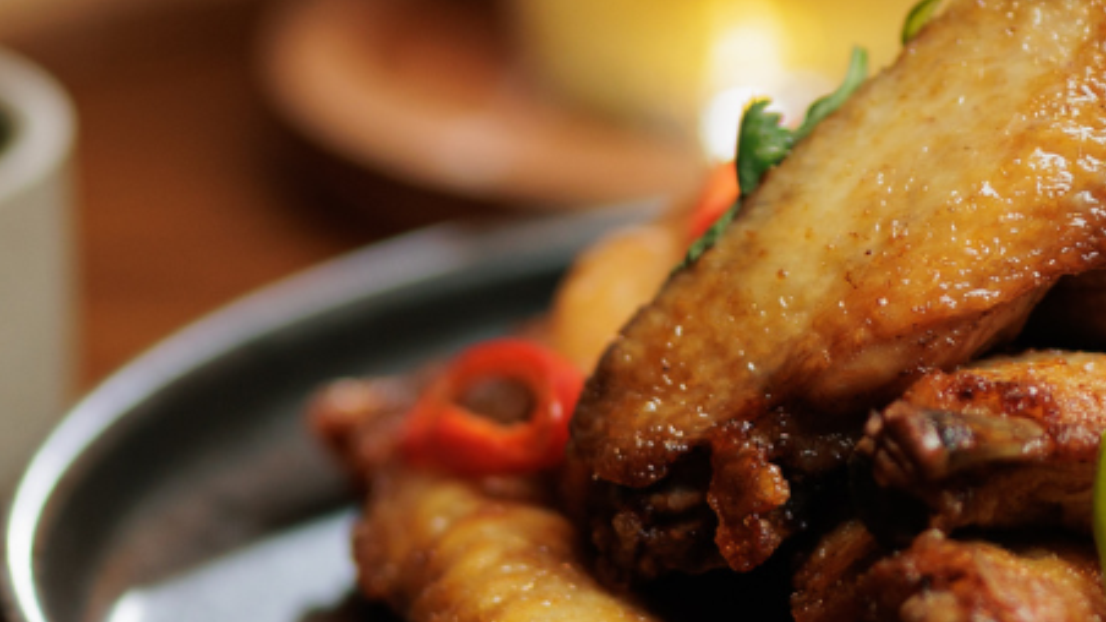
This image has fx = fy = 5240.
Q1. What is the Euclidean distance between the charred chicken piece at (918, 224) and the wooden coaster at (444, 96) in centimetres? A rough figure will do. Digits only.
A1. 25

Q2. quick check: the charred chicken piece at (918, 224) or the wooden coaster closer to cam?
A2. charred chicken piece

